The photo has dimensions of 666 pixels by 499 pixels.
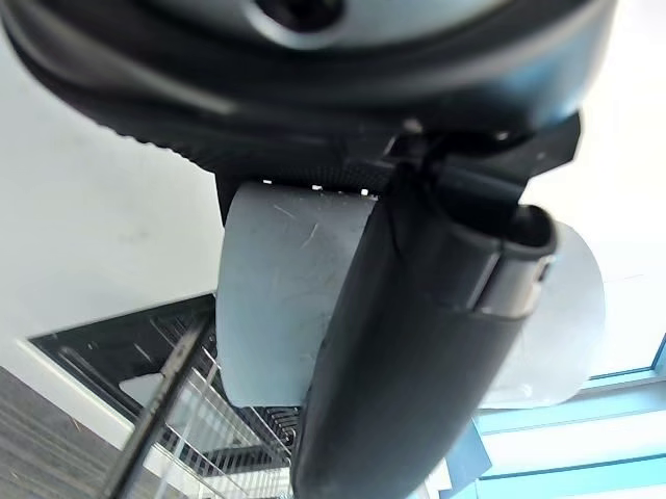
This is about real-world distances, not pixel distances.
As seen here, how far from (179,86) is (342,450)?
7.5 cm

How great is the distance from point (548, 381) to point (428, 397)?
0.063m

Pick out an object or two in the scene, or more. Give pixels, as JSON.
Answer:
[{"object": "cup", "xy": [272, 287]}]

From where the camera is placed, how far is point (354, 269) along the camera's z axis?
0.067 meters

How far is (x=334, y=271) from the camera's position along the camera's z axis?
0.289 ft

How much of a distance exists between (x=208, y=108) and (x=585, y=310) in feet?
0.386

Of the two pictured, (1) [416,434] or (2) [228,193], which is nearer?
(1) [416,434]

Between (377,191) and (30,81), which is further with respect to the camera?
(30,81)

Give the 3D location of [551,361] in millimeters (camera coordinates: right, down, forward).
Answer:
(65, 31, 101)

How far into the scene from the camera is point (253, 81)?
4.4 cm

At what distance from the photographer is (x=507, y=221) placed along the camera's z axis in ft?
0.188

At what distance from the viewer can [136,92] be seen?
0.045 metres

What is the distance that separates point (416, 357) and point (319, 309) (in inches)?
1.37

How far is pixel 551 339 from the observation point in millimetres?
101

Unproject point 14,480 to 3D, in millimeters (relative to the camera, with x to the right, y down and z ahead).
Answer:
(-728, 476, 661)

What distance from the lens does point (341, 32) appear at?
0.040 m

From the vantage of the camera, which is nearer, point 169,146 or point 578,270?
point 169,146

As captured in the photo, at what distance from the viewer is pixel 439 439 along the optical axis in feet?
0.222
